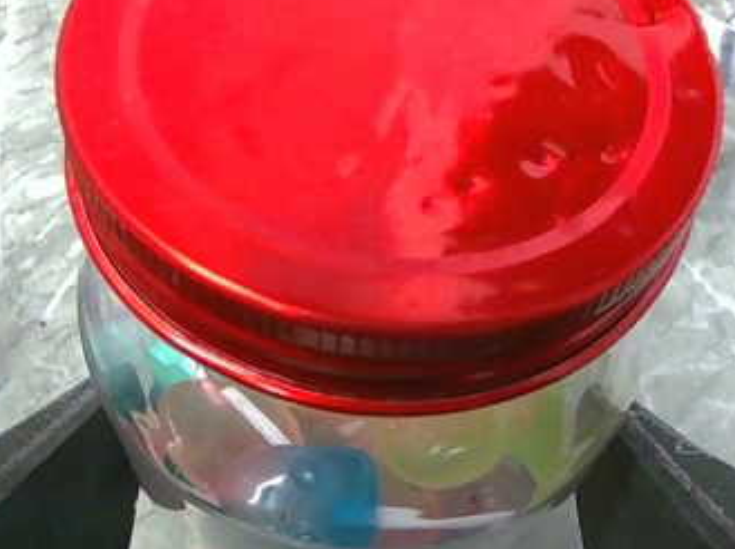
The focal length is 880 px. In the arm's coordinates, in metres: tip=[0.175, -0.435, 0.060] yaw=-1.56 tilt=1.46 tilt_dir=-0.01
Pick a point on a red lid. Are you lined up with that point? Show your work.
Red lid: pixel (392, 108)
Going straight down, the gripper lands at: (366, 395)
Offset right in the image ≈ -0.005 m (measured parallel to the ground, though from here the point appears right of the landing spot)
Offset up in the image ≈ -0.011 m (measured parallel to the ground, though from here the point appears above the landing spot)
Image right, in the arm's axes = (cos(yaw), sin(yaw)) = (cos(-1.56), sin(-1.56)) = (0.011, -1.000)
Image up, in the arm's axes = (-sin(yaw), cos(yaw)) = (1.000, 0.011)
Move = offset right × image right + offset up × image up = -0.005 × (0.011, -1.000) + (-0.011) × (1.000, 0.011) = (-0.011, 0.005) m
New position = tip + move = (0.175, -0.435) + (-0.011, 0.005) = (0.164, -0.430) m
Distance to move = √((-0.011)² + 0.005²) = 0.012 m
Lined up (within 0.02 m)? 0.012 < 0.02, so yes
